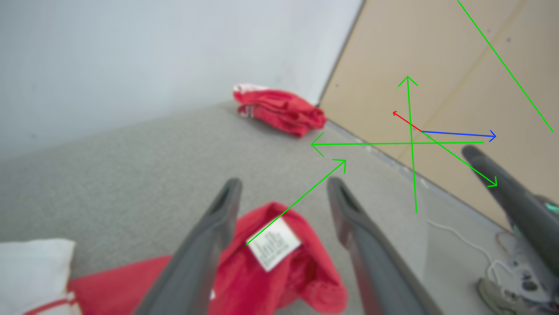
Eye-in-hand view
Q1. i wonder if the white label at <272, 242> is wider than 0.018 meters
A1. Yes.

